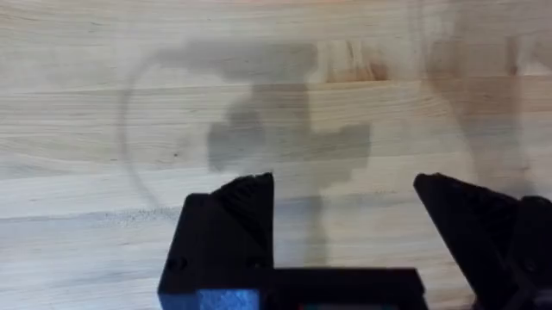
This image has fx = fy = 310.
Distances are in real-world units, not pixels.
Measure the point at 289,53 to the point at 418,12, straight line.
Best guess: 15.4 cm.
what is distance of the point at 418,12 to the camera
The depth is 35.5 cm.
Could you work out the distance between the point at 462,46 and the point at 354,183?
Estimated: 20.4 cm.
